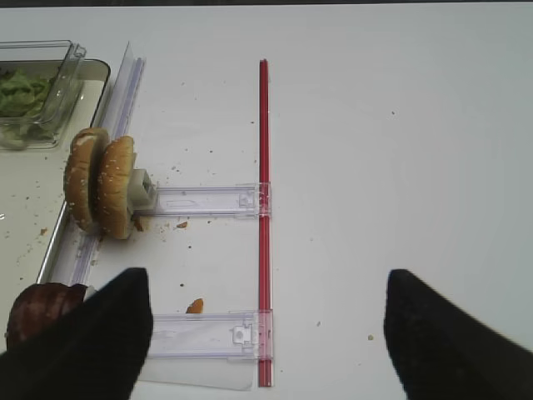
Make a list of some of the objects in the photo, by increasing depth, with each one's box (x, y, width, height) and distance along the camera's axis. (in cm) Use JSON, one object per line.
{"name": "red rod", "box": [258, 59, 14, 329], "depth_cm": 31.6}
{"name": "sesame burger bun", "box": [63, 128, 46, 104], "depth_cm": 32.6}
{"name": "clear plastic rail", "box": [147, 310, 125, 50], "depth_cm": 33.0}
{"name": "sesame burger bun", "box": [97, 136, 39, 103], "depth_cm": 33.5}
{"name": "brown crumb", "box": [186, 298, 17, 15], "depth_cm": 34.4}
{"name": "metal tray", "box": [0, 60, 110, 266], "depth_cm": 41.5}
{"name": "green lettuce", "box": [0, 70, 52, 78], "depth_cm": 46.2}
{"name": "clear plastic container", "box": [0, 41, 86, 109], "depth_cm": 48.7}

